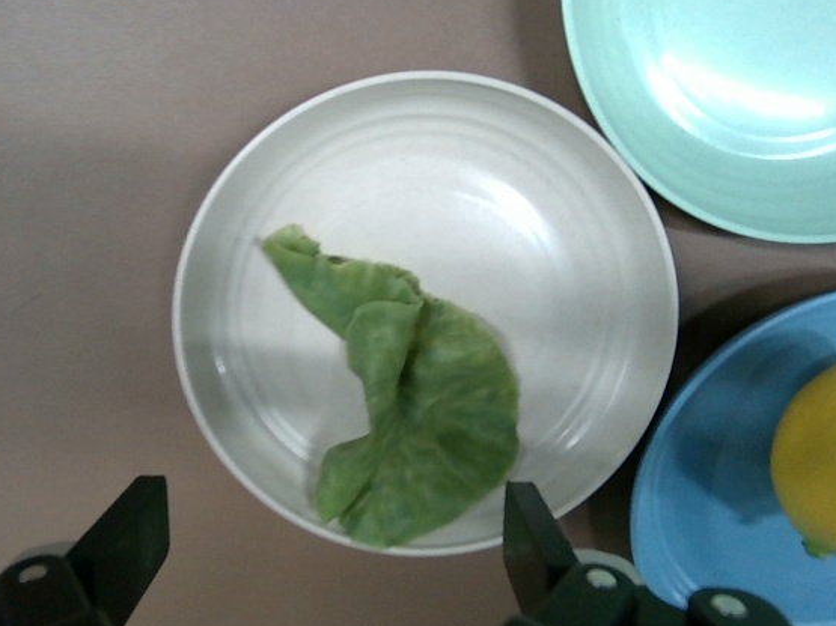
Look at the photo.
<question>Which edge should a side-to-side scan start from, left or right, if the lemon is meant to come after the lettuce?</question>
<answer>Left</answer>
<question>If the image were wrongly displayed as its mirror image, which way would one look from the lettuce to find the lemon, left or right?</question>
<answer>Left</answer>
